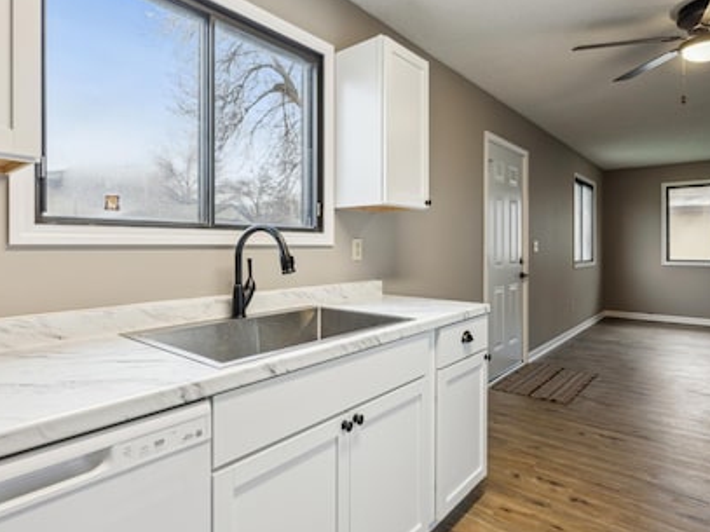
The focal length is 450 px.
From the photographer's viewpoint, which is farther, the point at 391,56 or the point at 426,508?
the point at 391,56

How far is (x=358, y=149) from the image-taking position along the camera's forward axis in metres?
2.16

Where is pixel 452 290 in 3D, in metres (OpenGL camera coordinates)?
(0.70, -0.17, -3.31)

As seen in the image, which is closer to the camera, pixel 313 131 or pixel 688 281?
pixel 313 131

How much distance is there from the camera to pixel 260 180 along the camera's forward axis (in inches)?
79.2

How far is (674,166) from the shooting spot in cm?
699

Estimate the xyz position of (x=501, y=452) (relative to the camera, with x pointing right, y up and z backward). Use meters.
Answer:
(0.83, -1.06, -2.66)

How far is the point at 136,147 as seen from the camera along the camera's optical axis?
1.57 metres

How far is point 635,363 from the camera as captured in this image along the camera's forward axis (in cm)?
467

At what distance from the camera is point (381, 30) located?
103 inches

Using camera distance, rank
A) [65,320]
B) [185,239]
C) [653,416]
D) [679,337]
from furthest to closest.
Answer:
[679,337], [653,416], [185,239], [65,320]

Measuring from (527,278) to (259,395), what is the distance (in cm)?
394

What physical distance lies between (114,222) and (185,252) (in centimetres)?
26

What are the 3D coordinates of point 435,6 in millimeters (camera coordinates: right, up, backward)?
(431, 1411, -2435)

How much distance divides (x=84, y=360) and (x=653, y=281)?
8153mm

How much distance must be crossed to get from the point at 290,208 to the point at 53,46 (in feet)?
3.58

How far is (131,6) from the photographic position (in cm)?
155

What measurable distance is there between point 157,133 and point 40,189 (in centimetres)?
46

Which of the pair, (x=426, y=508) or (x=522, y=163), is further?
(x=522, y=163)

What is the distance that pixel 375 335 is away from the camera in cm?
144

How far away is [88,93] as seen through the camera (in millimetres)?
1429

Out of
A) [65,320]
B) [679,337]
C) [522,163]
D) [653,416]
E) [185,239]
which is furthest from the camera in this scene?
[679,337]

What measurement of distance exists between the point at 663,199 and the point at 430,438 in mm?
7116
